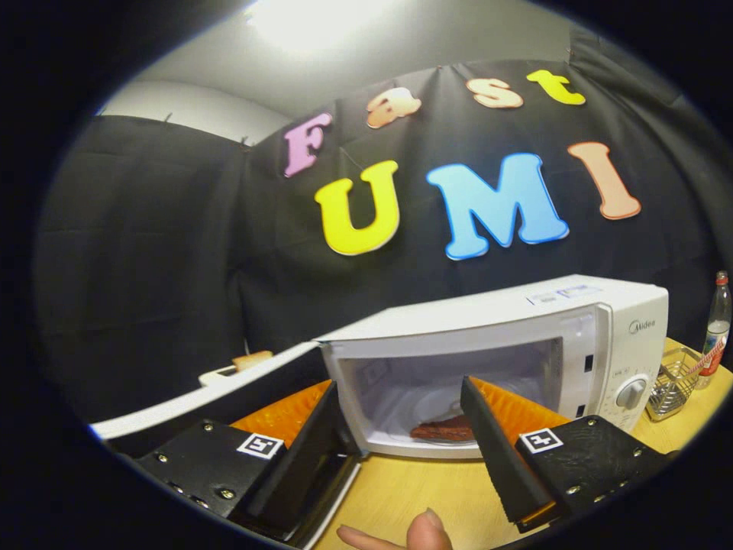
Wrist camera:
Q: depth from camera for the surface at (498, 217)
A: 558 mm
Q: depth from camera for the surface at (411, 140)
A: 691 mm
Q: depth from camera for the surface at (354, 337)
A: 272 mm
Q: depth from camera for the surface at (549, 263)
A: 491 mm
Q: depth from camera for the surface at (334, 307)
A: 762 mm
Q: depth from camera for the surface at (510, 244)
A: 541 mm
